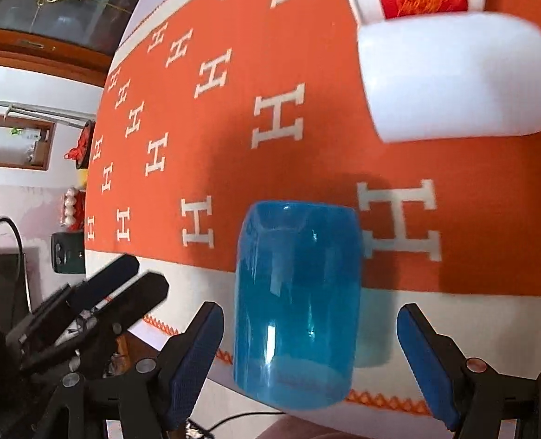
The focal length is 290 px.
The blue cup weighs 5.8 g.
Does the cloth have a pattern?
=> Yes, it does.
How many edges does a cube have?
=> A cube has 12 edges.
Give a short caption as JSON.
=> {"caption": "Gripper over a blue cup on a patterned cloth"}
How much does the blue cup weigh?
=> The blue cup weighs 5.8 g.
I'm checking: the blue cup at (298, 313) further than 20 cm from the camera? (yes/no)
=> No
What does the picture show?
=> A gripper with black fingers reaches toward a shiny blue cup-like object on an orange and white patterned cloth, with a white object at the upper right.
